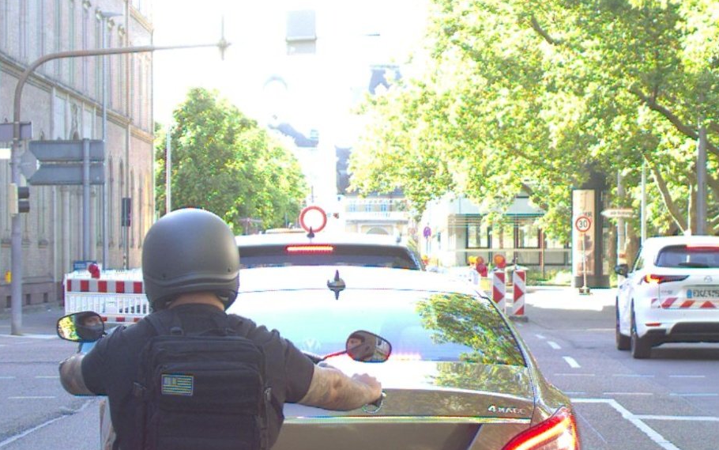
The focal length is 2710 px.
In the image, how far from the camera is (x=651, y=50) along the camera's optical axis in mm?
69492

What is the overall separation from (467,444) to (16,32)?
2056 inches

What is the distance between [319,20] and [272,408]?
45636 millimetres

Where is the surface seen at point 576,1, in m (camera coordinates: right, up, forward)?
(5.67, 5.80, 70.83)

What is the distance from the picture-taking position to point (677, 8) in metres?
69.1

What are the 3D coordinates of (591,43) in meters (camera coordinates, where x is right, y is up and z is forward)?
(6.17, 4.78, 72.04)

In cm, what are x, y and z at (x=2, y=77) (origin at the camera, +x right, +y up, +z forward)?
(-795, 328, 6066)

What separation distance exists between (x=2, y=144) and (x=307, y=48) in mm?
11317

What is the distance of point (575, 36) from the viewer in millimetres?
76626

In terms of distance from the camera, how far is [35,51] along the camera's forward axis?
64048 mm

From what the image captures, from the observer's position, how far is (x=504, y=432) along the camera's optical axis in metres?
9.68

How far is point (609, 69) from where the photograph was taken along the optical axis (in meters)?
72.8

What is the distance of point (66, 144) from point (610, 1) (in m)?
15.3

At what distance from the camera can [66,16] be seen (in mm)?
70161

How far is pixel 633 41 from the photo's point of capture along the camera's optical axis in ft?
229

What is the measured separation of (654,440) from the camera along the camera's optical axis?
70.7ft
